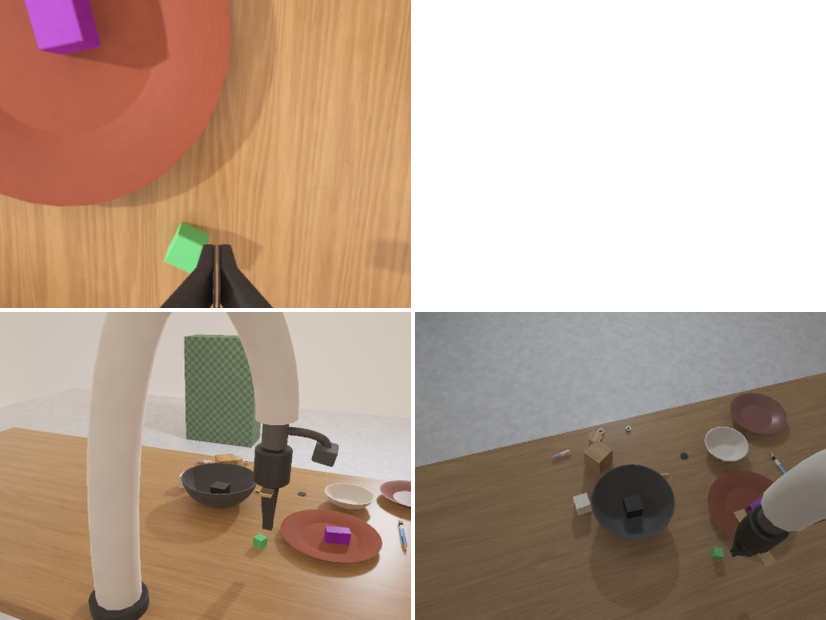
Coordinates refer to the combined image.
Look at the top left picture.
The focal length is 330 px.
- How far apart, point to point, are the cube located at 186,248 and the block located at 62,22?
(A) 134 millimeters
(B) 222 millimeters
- A
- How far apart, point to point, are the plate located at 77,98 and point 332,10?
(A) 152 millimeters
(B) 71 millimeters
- A
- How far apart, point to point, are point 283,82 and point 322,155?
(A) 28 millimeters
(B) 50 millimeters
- B
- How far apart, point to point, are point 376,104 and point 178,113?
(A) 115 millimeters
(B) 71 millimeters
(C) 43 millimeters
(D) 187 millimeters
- A
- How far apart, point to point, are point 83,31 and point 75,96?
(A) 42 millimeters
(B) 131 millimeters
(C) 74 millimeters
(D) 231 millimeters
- A
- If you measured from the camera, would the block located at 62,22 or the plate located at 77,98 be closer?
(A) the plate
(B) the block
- B
